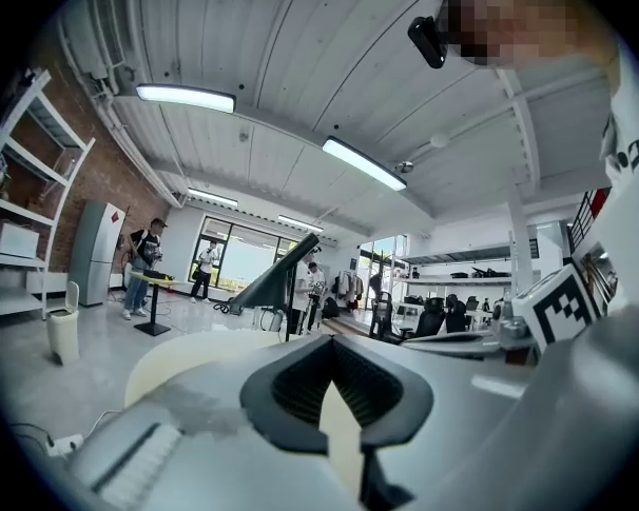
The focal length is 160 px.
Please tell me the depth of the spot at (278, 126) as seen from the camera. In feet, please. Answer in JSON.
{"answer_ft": 4.2}

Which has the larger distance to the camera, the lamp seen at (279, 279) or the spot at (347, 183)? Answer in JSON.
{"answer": "spot at (347, 183)"}

